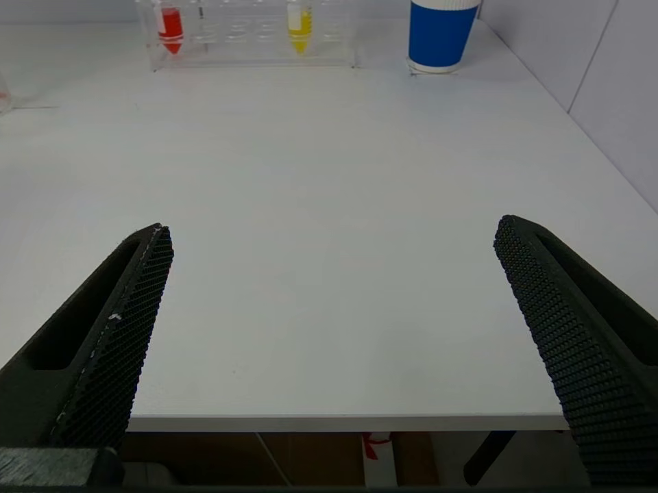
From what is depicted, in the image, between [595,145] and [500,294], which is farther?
[595,145]

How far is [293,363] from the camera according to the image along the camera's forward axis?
0.235 meters

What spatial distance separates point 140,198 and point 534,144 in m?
0.336

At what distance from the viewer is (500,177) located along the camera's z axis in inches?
14.39

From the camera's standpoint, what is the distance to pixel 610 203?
1.135 feet

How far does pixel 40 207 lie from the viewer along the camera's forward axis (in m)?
0.322

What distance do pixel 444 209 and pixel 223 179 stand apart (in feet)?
0.564

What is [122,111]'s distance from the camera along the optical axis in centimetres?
43.3

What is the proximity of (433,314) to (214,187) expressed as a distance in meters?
0.192

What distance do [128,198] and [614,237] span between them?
0.350m

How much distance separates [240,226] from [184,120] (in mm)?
170

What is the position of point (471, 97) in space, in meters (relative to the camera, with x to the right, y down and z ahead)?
(0.144, -0.152, 0.468)

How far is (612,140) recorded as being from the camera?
0.388 meters

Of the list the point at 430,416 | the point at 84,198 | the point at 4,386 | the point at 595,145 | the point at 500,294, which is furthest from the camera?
the point at 595,145

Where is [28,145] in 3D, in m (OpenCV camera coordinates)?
(-0.271, -0.091, 0.383)

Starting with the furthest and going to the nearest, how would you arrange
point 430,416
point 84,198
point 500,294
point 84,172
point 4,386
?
1. point 84,172
2. point 84,198
3. point 500,294
4. point 430,416
5. point 4,386

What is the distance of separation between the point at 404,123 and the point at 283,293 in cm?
23.3

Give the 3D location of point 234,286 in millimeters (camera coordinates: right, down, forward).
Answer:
(-59, 25, 272)

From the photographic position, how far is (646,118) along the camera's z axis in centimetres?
35.1

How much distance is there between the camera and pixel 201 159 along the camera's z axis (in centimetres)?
37.3

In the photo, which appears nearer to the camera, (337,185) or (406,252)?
(406,252)

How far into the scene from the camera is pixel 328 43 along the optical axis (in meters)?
0.520
